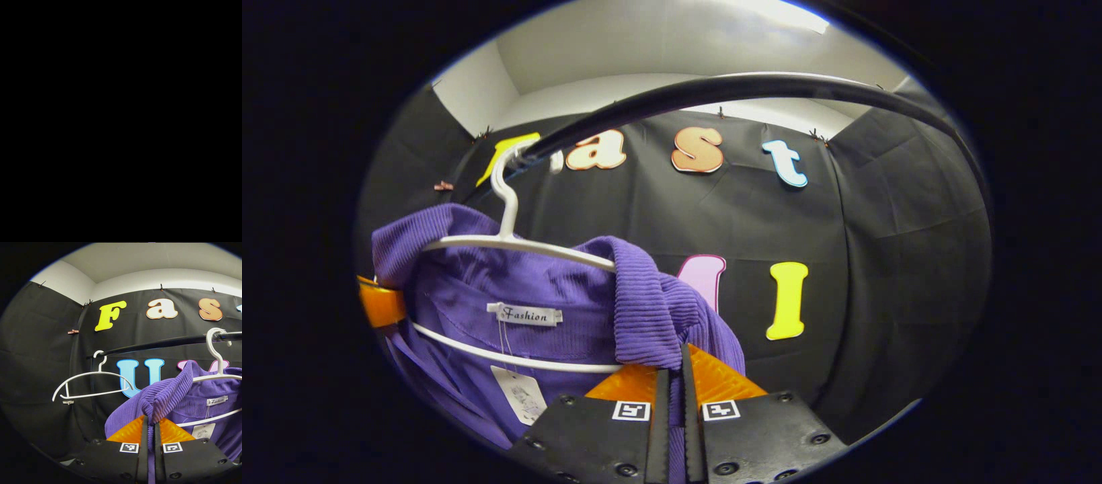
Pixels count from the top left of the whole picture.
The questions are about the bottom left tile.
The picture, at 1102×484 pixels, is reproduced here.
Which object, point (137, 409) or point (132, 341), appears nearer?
point (137, 409)

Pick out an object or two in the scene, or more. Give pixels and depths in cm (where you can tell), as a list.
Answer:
- purple sweater [190,403]: 14.8 cm
- paper tag [204,430]: 12.6 cm
- black rail [170,341]: 19.5 cm
- empty white hanger [93,384]

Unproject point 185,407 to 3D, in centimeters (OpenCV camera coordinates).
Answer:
(10.8, 9.2, 14.9)

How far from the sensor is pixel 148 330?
2.320 feet

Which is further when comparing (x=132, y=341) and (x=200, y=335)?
(x=132, y=341)

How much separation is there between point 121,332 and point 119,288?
2.336 ft

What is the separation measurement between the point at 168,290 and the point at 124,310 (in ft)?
1.443

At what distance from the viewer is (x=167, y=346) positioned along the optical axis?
20.7cm

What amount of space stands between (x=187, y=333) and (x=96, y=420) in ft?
2.665

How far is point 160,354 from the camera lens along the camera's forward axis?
2.128 ft

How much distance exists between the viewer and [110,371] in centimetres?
80.9

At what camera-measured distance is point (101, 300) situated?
963 mm

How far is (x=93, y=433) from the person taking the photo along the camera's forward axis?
87.4 centimetres

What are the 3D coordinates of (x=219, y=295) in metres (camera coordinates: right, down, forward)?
(0.748, -0.674, 0.429)

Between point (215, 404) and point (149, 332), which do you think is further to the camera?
point (149, 332)

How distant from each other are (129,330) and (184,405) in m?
0.721

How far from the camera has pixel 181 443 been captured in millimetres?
51

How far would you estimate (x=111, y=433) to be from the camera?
13.5 cm
